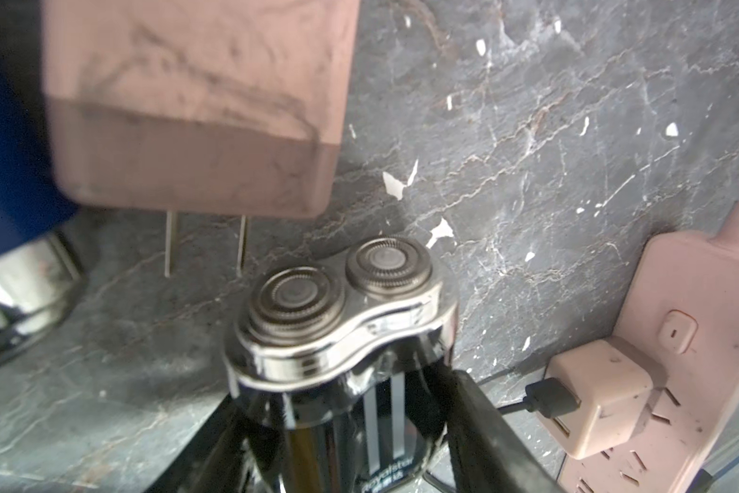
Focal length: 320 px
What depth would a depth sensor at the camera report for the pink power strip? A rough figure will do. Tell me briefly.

13 cm from the camera.

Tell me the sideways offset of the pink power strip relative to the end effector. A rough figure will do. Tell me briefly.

15 cm right, roughly.

